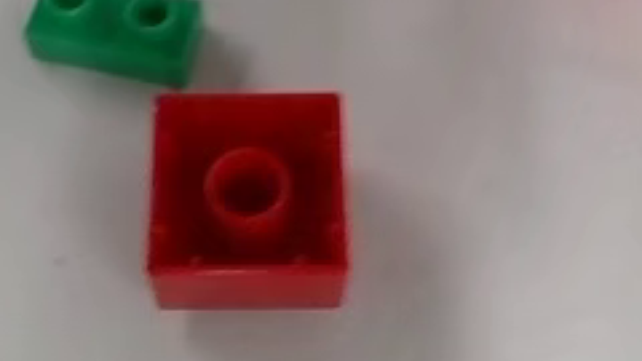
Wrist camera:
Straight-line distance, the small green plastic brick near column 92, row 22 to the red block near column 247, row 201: 0.051 m.
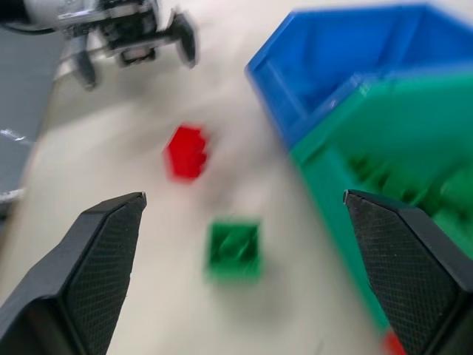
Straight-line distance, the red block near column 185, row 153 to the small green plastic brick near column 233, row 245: 0.077 m.
